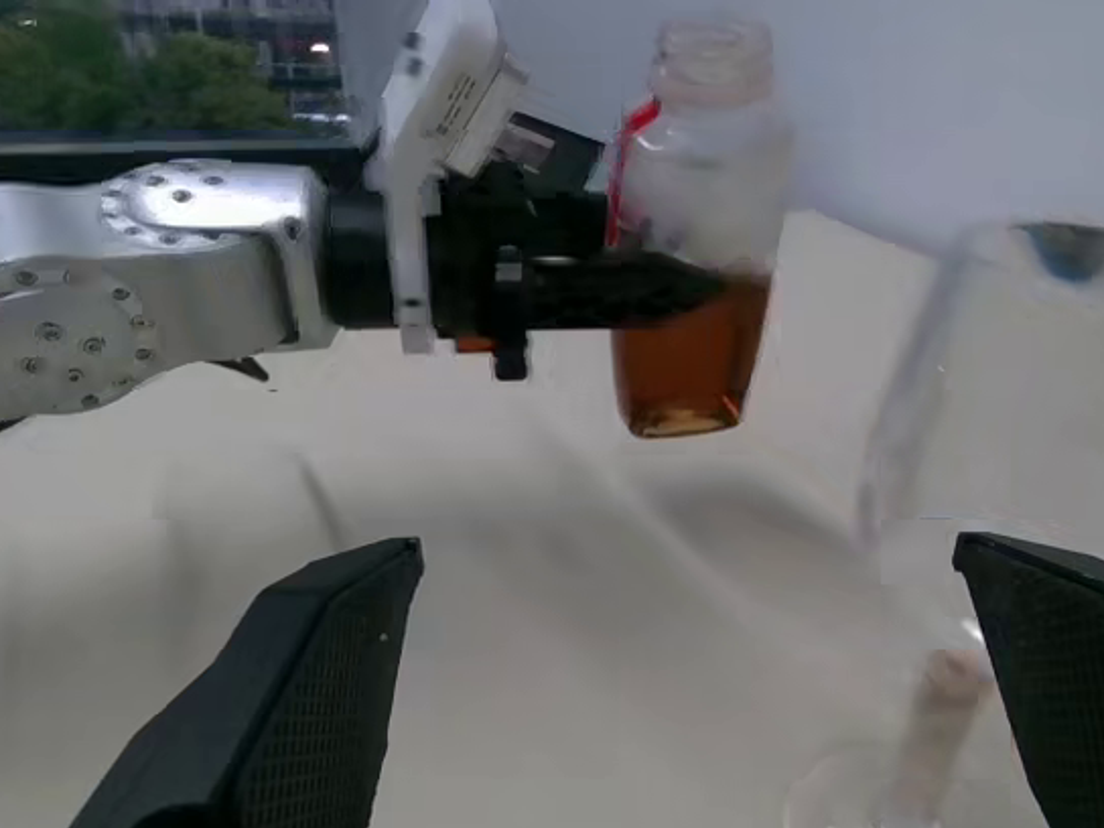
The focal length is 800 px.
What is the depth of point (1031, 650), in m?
0.09
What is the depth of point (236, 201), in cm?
26.8
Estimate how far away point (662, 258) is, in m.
0.29
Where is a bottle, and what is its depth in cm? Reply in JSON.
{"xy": [705, 151], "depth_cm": 27.5}
